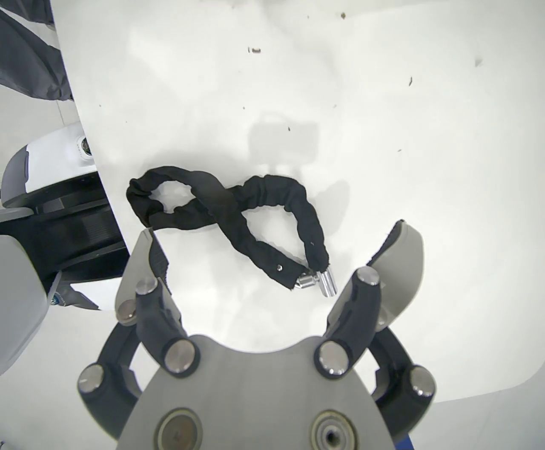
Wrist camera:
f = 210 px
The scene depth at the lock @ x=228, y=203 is 0.20 m.
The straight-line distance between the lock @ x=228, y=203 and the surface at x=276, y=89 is 0.12 m.
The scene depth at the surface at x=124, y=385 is 0.07 m.
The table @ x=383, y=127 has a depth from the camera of 0.19 m.
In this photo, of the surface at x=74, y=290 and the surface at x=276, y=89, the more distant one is the surface at x=74, y=290.
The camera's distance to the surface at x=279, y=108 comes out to 0.20 m.
